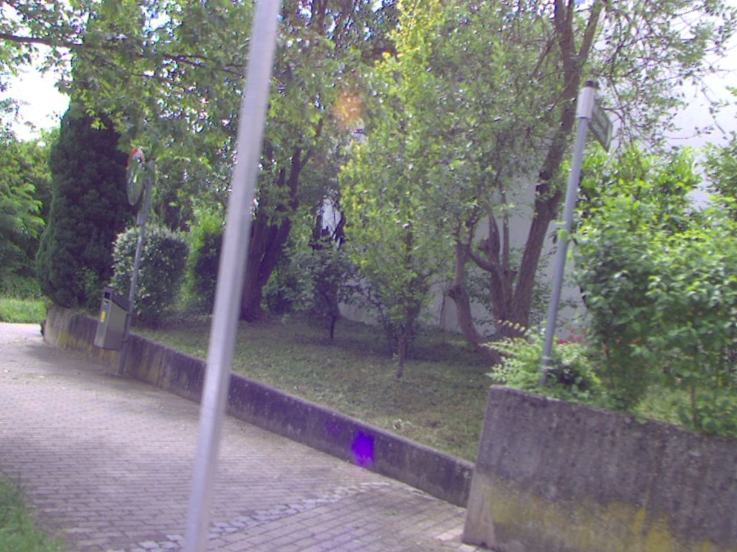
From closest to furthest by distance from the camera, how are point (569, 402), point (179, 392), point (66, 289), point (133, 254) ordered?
point (569, 402), point (179, 392), point (133, 254), point (66, 289)

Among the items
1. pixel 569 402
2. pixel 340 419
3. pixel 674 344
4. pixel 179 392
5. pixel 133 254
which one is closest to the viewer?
pixel 674 344

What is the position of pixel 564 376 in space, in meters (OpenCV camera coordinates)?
(1.27, 0.63, 5.35)

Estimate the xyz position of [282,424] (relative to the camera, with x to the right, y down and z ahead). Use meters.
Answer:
(-0.92, 1.51, 8.46)

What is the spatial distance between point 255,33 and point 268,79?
0.38 feet

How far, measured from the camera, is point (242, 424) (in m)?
8.73

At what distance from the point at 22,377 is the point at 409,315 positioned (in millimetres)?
5042

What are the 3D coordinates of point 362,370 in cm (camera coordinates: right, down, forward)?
(-9, 117, 1042)

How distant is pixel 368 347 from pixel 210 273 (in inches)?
217

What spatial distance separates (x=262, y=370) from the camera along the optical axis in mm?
9955

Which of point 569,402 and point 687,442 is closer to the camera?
point 687,442

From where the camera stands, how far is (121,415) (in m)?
8.31

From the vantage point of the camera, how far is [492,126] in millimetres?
7555

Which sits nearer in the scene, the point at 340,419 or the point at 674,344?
the point at 674,344

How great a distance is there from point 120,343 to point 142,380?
0.61 meters

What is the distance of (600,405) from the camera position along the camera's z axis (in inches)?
211

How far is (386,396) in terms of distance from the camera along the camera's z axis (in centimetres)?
899

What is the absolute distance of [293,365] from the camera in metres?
10.5

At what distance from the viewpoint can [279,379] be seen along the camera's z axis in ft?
30.9

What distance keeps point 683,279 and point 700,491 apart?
117 cm

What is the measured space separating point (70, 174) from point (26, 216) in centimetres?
1721

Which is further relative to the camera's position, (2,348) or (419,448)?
(2,348)

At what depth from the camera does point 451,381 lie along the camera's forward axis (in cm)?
984
